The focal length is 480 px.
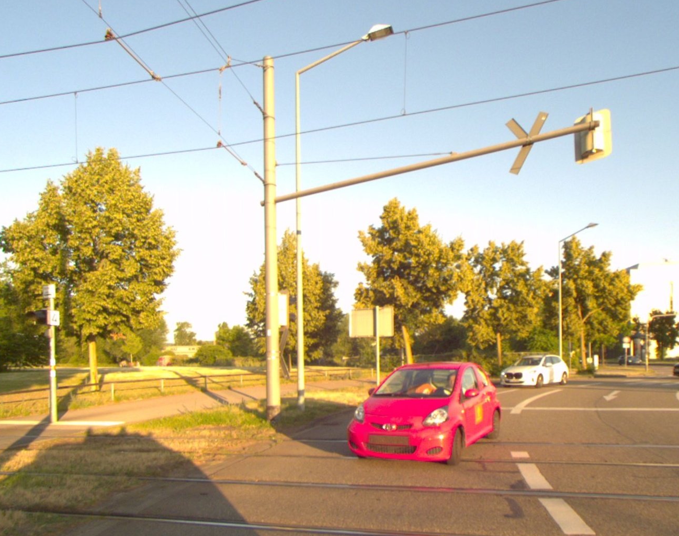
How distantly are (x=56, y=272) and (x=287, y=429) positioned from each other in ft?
37.0

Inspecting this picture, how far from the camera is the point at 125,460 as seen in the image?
311 inches

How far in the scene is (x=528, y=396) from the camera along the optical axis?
17.7 meters

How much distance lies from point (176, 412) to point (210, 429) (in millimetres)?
3920

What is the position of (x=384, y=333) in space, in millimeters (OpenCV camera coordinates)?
(1763, 2569, 18350)

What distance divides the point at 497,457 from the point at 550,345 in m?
48.2

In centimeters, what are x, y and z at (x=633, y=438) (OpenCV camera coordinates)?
(560, 318, 840)

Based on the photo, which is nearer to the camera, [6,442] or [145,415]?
[6,442]

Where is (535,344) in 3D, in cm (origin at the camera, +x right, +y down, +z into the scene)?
(2154, 827, 5063)

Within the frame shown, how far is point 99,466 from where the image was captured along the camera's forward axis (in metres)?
7.42

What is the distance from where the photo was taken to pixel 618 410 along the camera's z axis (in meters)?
12.3

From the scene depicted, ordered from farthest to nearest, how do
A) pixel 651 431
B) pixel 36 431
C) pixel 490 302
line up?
pixel 490 302 > pixel 36 431 > pixel 651 431

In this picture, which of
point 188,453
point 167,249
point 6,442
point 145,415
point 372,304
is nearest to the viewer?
point 188,453

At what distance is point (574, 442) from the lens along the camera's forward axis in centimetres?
822

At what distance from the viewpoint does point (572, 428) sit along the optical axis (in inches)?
385

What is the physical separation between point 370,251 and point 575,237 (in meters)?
21.2

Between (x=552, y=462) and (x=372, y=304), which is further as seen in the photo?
(x=372, y=304)

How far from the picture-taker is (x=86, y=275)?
19.1 metres

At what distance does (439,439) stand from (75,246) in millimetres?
15886

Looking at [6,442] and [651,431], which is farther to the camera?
[6,442]

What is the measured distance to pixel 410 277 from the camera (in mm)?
23222

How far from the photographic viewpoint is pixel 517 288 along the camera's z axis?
29.5m

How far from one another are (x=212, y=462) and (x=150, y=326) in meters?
12.7
